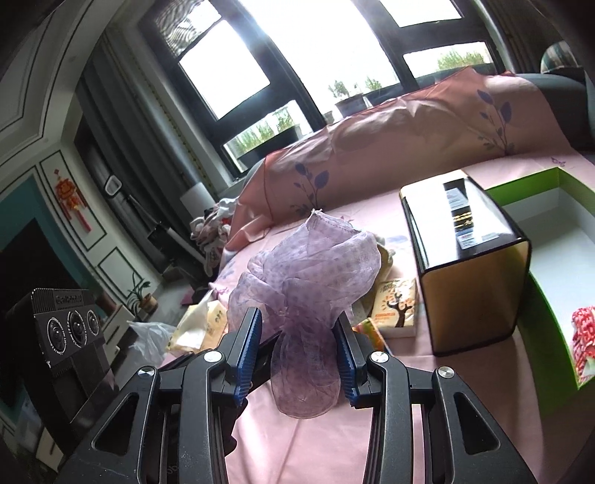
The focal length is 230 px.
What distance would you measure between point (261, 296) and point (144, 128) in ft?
5.23

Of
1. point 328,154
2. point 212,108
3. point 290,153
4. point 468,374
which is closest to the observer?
point 468,374

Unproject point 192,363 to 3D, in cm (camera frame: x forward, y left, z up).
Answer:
(7.1, 3.8, -4.0)

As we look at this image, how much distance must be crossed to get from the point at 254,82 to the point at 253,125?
0.29 m

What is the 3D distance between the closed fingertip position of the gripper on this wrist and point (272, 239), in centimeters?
51.7

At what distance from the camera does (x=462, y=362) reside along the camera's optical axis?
0.16m

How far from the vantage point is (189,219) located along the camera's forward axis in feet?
4.76

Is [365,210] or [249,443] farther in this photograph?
[365,210]

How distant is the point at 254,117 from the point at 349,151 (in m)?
0.93

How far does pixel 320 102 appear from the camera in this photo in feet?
3.67

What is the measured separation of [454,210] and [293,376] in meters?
0.17

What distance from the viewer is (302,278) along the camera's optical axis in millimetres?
99

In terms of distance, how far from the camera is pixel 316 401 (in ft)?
0.33

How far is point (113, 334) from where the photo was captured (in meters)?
1.45

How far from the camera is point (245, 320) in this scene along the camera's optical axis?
0.10m

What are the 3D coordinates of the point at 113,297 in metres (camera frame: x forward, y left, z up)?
(1.723, 1.815, -0.426)

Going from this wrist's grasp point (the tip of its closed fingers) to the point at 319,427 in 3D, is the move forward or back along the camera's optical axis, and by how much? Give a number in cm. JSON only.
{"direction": "forward", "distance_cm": 5.5}

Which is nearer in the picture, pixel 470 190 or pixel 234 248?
pixel 470 190

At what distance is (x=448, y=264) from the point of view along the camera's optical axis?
4.83 inches

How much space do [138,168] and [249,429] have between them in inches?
69.09

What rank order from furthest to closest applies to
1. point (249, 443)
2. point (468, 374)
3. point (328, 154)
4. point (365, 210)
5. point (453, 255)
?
point (328, 154) > point (365, 210) > point (249, 443) > point (468, 374) > point (453, 255)

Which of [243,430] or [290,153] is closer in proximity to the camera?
[243,430]

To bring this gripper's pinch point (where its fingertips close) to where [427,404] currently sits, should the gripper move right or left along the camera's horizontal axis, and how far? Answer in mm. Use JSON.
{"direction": "right", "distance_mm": 46}

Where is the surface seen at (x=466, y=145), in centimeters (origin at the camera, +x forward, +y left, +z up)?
(40.7, -42.7, 27.2)

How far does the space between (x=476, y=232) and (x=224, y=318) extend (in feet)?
1.39

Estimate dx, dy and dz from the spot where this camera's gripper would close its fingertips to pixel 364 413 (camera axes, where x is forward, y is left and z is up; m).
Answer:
(0.047, -0.065, -0.117)

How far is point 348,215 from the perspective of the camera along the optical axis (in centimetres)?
52.9
